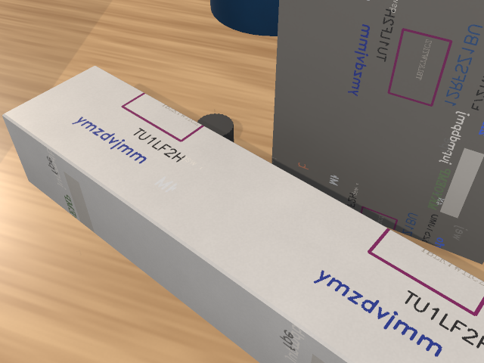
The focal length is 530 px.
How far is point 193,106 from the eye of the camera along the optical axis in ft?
0.916

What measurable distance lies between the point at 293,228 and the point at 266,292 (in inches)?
1.01

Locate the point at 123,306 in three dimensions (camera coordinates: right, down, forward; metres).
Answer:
(-0.043, 0.046, 0.193)

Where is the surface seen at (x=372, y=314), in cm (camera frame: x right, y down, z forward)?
(3.6, 3.7, 14.7)

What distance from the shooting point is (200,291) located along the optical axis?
0.581ft

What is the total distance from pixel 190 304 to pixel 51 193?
83mm

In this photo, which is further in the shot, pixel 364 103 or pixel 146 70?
pixel 146 70

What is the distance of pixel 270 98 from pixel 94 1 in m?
0.163

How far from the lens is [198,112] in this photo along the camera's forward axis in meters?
0.275

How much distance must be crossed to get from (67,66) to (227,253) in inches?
7.69

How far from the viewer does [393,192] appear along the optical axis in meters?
0.205

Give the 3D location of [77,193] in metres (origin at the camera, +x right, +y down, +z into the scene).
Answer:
(-0.063, 0.005, 0.205)

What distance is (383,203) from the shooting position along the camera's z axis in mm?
211

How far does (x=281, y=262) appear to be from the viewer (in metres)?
0.159

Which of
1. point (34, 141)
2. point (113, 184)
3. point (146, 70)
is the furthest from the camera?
point (146, 70)

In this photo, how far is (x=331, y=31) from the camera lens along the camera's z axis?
175mm

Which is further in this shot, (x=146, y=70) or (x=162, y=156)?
(x=146, y=70)

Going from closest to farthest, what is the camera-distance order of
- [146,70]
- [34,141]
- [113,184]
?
[113,184] < [34,141] < [146,70]

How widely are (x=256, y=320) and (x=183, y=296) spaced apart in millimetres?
39

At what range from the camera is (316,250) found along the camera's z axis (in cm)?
16.3

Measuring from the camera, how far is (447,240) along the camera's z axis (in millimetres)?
206
